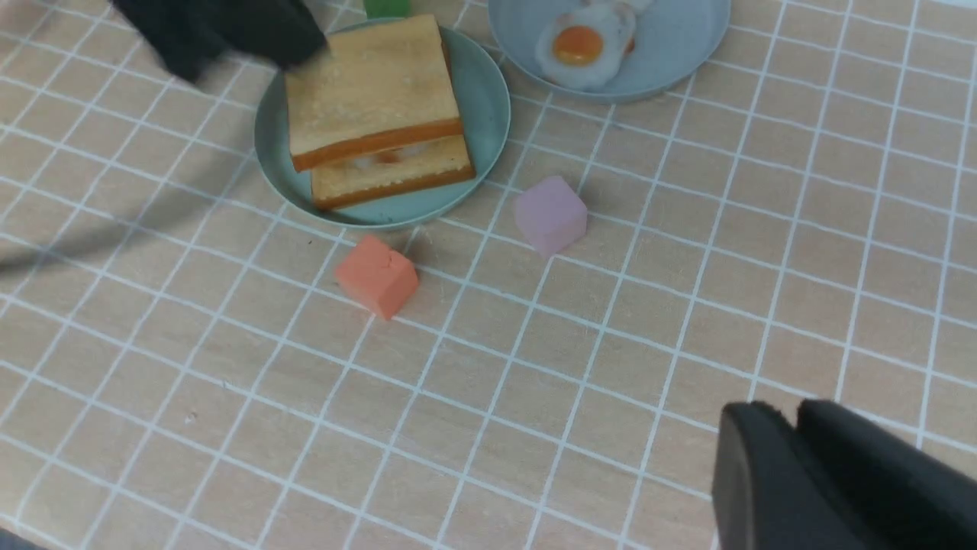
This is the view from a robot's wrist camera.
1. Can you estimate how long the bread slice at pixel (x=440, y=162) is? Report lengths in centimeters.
Roughly 11.1cm.
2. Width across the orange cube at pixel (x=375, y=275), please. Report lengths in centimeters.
Roughly 4.8cm.
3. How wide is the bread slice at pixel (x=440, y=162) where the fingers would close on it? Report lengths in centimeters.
Roughly 3.0cm.
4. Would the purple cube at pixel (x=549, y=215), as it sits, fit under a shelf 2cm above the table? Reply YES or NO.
NO.
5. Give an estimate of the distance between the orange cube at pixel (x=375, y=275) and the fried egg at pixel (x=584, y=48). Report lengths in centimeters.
Roughly 24.5cm.
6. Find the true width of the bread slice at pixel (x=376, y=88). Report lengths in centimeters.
Roughly 11.2cm.
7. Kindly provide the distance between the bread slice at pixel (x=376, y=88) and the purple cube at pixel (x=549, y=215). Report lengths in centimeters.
Roughly 15.3cm.
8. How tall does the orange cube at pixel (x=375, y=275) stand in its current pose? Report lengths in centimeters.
Roughly 3.6cm.
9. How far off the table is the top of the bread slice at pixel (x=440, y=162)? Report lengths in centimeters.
Roughly 2.1cm.
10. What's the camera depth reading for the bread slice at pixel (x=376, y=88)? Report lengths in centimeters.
Roughly 47.8cm.
